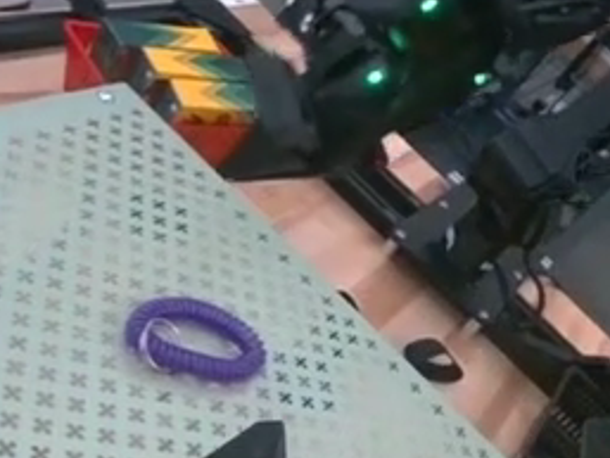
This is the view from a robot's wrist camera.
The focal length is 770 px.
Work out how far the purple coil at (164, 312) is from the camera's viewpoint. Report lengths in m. 0.323 m
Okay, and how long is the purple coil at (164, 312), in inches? 2.4 in
